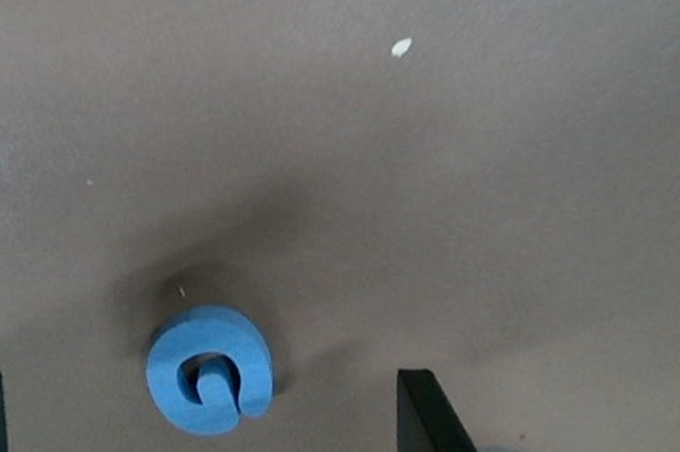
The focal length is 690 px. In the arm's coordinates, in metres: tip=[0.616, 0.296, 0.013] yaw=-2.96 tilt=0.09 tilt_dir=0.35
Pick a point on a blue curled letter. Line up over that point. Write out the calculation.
Blue curled letter: at (216, 335)
Spot straight below the gripper: (206, 366)
Error right in the picture ~ 0.002 m
Error up in the picture ~ 0.008 m
Picture right, in the arm's axes = (cos(yaw), sin(yaw)) = (cos(-2.96), sin(-2.96)) = (-0.984, -0.181)
Picture up, in the arm's axes = (-sin(yaw), cos(yaw)) = (0.181, -0.984)
Move = error right * picture right + error up * picture up = 0.002 * (-0.984, -0.181) + 0.008 * (0.181, -0.984) = (-0.001, -0.008) m
Target = tip + move = (0.616, 0.296) + (-0.001, -0.008) = (0.615, 0.288) m
Distance to move = sqrt((-0.001)**2 + (-0.008)**2) = 0.008 m
Lined up to begin with (within 0.02 m)? 0.008 < 0.02, so yes
